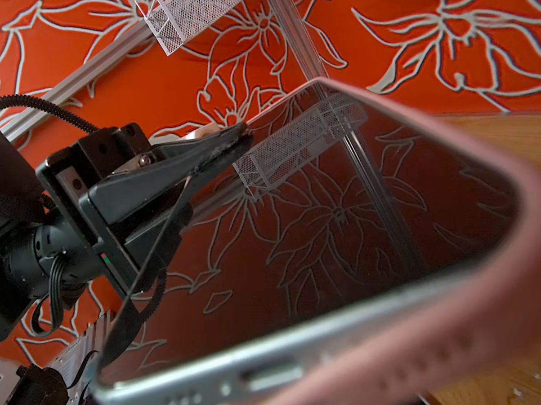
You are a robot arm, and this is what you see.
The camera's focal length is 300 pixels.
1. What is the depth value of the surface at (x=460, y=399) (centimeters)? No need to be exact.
Depth: 30 cm.
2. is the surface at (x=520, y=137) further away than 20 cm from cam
yep
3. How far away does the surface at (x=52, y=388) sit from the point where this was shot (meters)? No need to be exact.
Looks like 0.35 m.
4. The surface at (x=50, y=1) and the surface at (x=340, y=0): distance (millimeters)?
Roughly 570 mm.
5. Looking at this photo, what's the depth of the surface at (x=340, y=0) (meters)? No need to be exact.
Estimated at 0.62 m.
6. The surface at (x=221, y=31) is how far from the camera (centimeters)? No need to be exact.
Depth: 66 cm.
